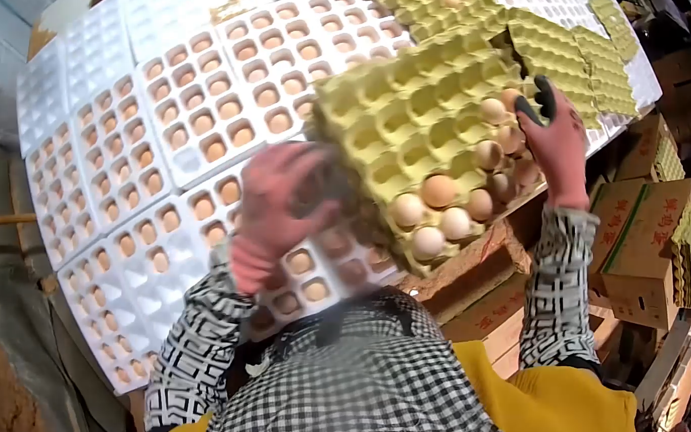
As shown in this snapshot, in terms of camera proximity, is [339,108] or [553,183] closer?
[553,183]

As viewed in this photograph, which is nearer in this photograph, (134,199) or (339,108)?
(339,108)

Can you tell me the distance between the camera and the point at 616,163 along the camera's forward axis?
4.485ft

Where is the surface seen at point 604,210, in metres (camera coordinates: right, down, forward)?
(1.280, -0.022, 1.136)

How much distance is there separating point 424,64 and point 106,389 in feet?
4.465

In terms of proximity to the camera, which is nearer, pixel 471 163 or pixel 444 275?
pixel 471 163

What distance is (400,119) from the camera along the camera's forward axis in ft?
1.267

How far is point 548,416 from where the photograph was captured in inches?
6.27

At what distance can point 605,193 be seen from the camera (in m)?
1.220

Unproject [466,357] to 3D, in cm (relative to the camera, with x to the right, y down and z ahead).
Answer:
(11.2, 13.1, 25.0)

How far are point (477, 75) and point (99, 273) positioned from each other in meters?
0.753

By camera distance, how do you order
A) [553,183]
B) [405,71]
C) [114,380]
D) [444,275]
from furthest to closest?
[444,275] → [114,380] → [405,71] → [553,183]

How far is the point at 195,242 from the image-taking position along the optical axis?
0.497m

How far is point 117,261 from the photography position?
1.514ft

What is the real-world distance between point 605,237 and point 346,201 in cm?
127.6

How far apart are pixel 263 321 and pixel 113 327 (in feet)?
1.063

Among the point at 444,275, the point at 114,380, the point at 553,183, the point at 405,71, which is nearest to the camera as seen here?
the point at 553,183

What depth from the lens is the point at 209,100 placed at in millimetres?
495

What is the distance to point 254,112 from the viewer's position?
0.513 meters

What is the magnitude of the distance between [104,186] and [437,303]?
4.550ft

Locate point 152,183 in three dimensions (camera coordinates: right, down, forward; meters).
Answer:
(-0.352, -0.058, 0.485)

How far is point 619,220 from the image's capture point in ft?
3.266

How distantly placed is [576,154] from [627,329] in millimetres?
2570
